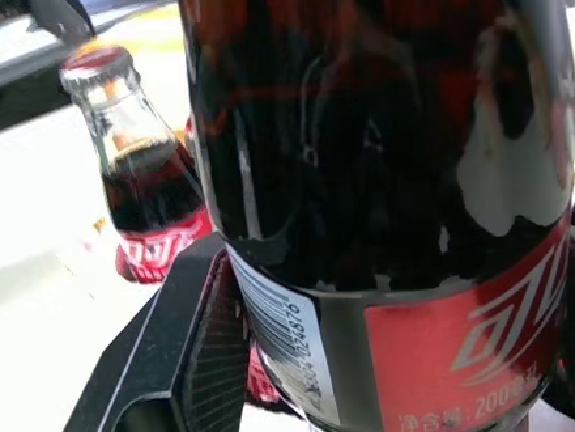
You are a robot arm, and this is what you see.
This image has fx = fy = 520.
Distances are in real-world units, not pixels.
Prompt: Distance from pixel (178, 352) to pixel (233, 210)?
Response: 1.9 centimeters

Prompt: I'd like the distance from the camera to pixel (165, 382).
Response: Roughly 6.1 centimeters from the viewpoint.

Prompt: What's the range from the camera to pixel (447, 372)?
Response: Roughly 6.4 centimeters.

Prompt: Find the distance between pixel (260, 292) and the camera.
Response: Roughly 6.7 centimeters from the viewpoint.

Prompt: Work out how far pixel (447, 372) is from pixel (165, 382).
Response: Straight line: 3.4 centimeters.

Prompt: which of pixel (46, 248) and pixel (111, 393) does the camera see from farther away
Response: pixel (46, 248)

